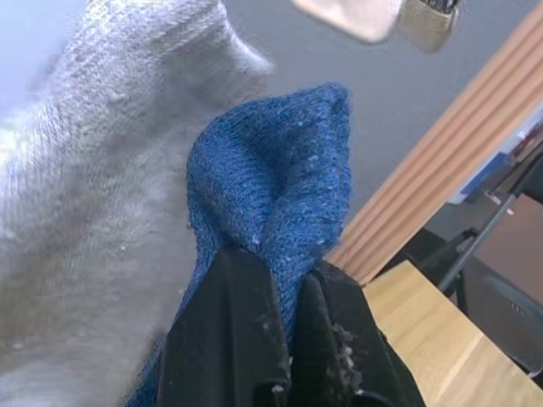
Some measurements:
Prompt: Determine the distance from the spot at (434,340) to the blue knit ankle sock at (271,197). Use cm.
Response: ~37.4 cm

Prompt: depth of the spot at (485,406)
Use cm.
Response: ~38.5 cm

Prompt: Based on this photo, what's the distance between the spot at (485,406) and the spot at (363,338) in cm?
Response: ~37.7 cm

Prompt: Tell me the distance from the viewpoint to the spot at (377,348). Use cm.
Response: ~7.0 cm

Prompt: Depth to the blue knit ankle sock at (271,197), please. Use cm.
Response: ~9.7 cm

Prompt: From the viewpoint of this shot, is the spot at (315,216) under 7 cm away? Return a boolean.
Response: false

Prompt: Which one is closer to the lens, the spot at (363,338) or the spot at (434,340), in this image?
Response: the spot at (363,338)

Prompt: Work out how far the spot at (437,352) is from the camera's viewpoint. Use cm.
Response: ~41.3 cm

